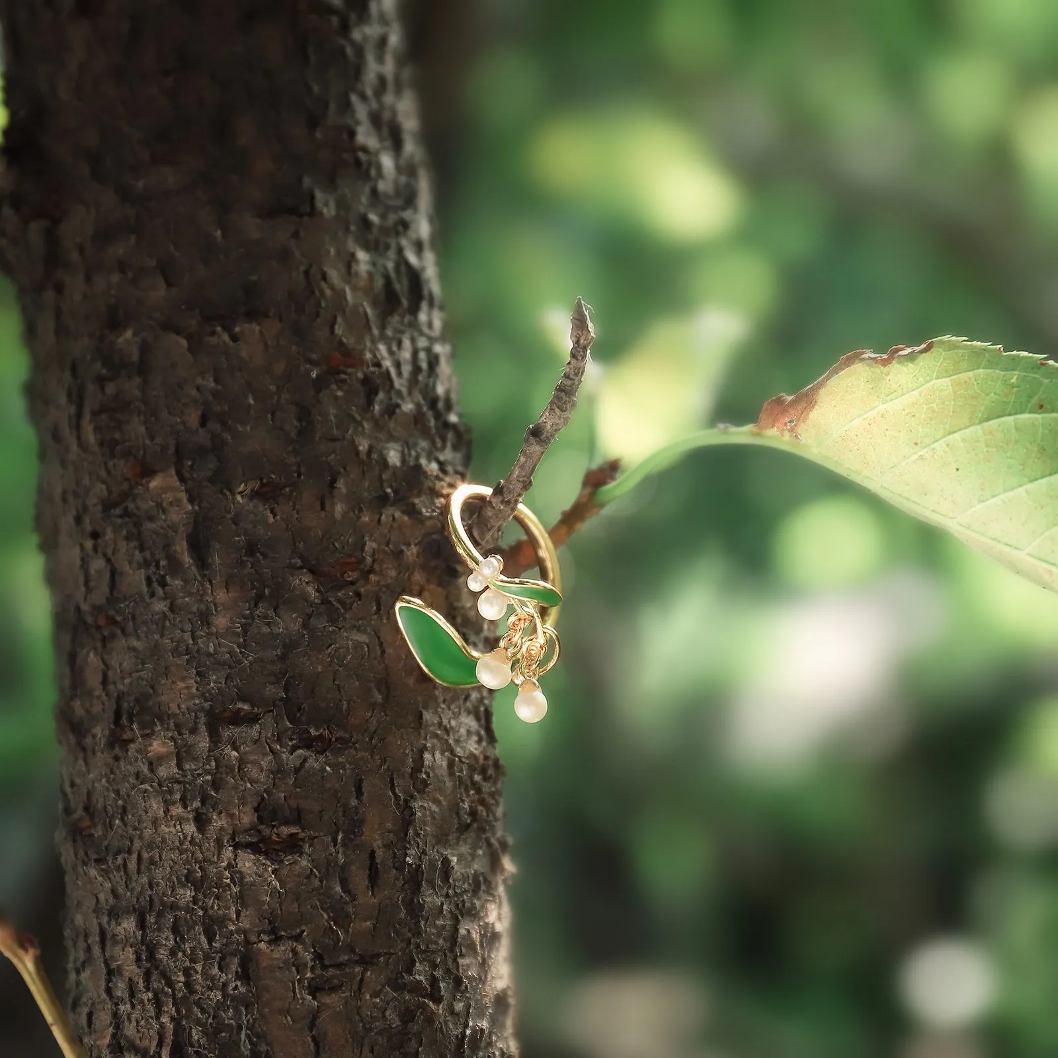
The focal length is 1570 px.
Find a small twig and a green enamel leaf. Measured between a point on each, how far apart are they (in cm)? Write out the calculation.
Small twig: pixel (539, 435), depth ≈ 19.1 cm
Green enamel leaf: pixel (436, 645), depth ≈ 19.7 cm
Gap across the image ≈ 2.9 cm
Depth gap = 19.7 − 19.1 = 0.6 cm
Total distance = √(gap across the image² + depth gap²) = √(2.9² + 0.6²) = 3.0 cm
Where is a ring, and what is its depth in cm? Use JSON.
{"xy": [492, 606], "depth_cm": 20.5}
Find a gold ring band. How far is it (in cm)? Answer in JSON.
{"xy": [530, 531], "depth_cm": 22.6}
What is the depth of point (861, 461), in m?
0.210
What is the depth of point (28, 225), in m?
0.219
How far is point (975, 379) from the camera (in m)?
0.204
